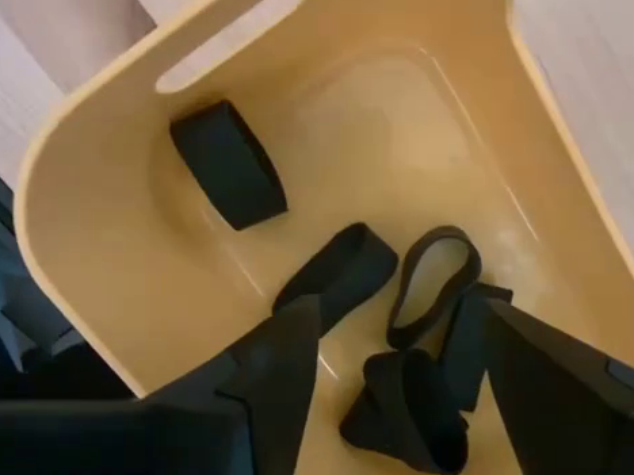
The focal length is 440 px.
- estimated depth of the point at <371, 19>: 6.2 inches
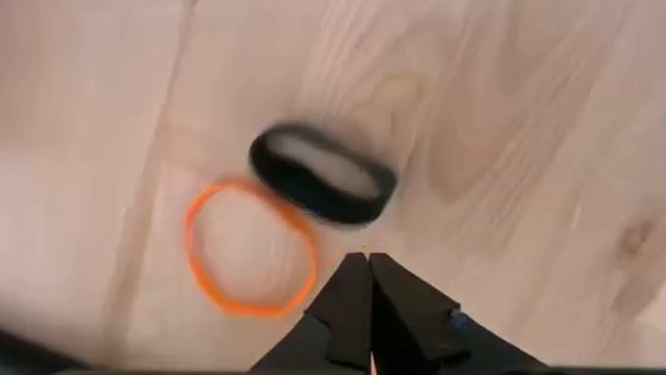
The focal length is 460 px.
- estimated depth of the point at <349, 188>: 6.8 inches
